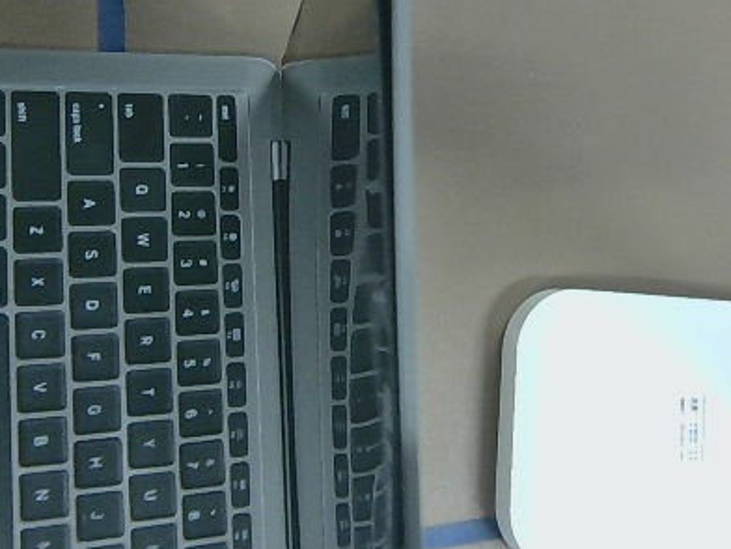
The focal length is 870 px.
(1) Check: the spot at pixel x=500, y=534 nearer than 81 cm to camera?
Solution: yes
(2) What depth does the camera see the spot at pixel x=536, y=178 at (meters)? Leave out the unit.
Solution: 0.389
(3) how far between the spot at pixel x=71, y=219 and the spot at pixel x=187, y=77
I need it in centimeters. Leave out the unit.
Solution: 7.0
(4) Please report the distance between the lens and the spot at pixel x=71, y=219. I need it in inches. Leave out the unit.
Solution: 12.9
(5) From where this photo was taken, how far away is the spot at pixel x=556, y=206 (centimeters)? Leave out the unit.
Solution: 39.2
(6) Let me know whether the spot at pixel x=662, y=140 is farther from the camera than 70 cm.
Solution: no
